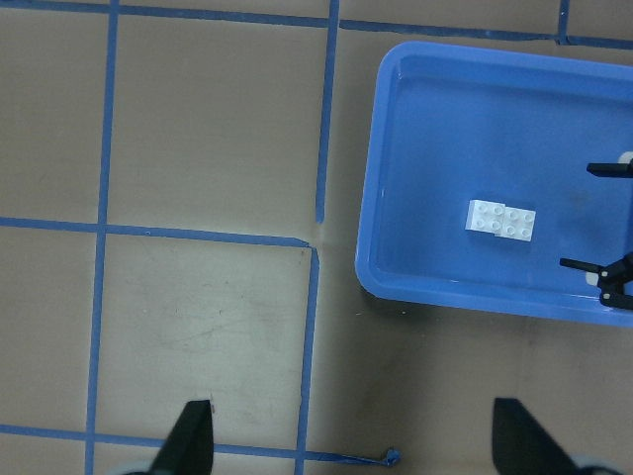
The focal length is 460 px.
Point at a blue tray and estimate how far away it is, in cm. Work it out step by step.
Location: (506, 128)
Endpoints: (491, 310), (522, 53)
Size in the image = sqrt((522 - 491)^2 + (310 - 53)^2) = 259 px
Actual size: about 26.4 cm
Depth = focal length * actual size / size in the image = 460 * 26.4 / 259 = 46.9 cm
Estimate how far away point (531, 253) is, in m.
0.50
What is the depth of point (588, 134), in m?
0.50
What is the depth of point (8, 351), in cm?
52.5
